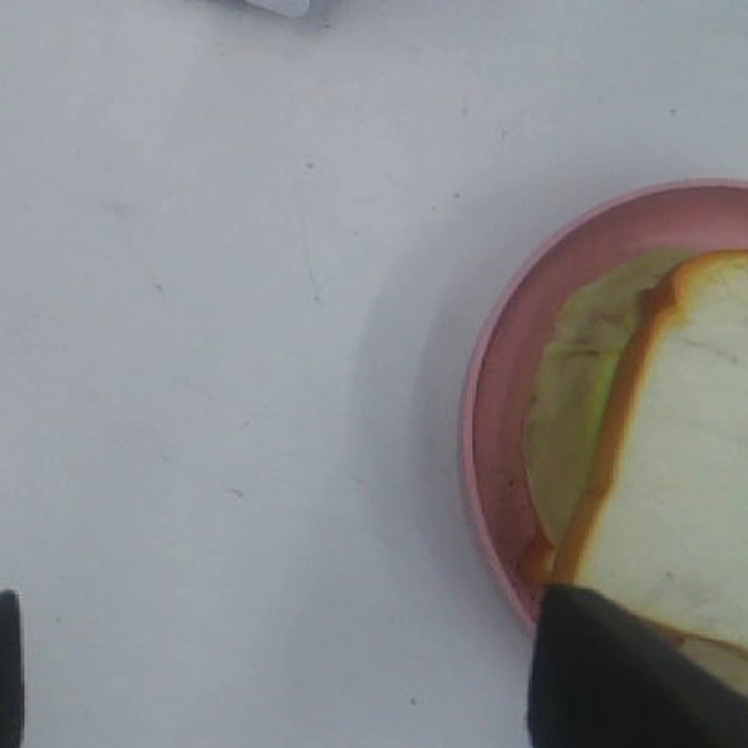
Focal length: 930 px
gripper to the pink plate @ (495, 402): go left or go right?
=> Right.
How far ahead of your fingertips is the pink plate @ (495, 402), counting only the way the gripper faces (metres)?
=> ~0.223m.
